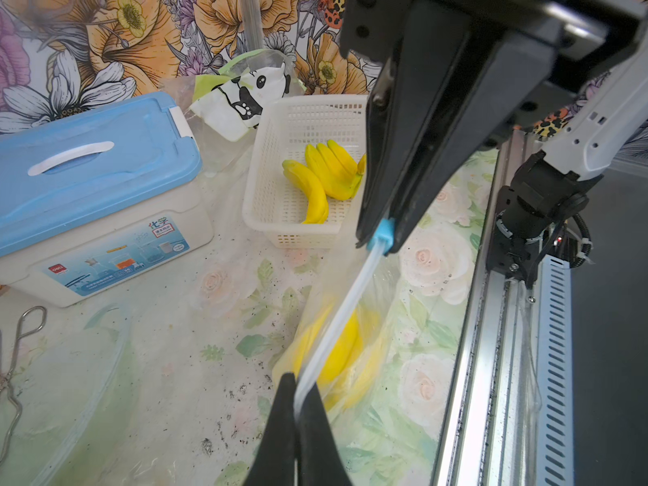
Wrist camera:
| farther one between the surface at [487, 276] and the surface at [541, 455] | the surface at [487, 276] |
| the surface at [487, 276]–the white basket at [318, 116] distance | 45.2 centimeters |
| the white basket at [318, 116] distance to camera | 61.9 centimeters |
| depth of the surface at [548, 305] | 45.4 centimeters |
